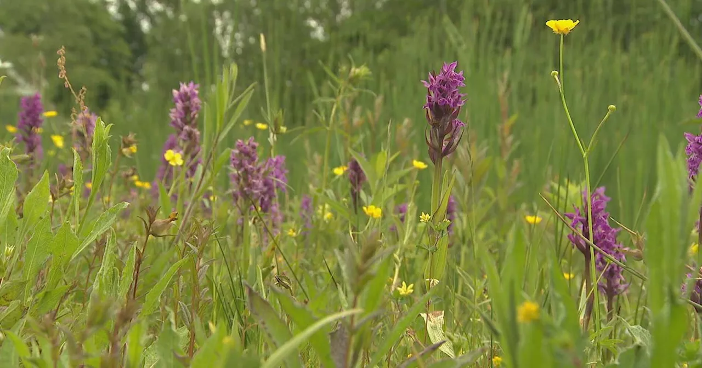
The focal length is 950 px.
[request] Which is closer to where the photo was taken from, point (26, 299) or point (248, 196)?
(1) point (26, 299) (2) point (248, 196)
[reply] 1
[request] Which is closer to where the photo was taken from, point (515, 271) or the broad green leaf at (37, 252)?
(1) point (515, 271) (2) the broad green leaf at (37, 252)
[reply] 1
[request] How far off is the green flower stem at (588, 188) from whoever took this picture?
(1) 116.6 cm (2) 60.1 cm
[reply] 2
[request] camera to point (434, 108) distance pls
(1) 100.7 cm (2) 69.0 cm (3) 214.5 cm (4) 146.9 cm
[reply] 2
